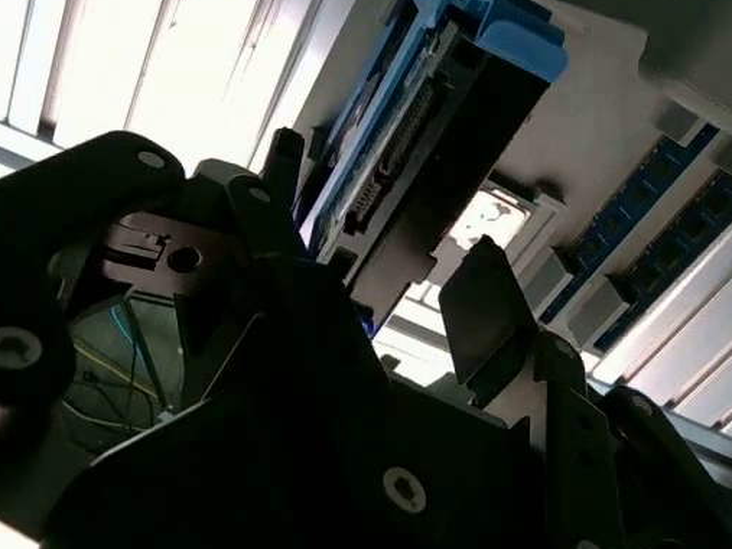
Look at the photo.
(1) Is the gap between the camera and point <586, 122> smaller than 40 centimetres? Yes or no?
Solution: yes
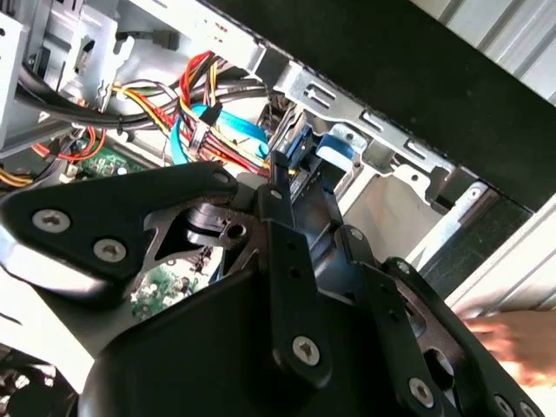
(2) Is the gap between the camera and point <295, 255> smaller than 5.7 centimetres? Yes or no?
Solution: no
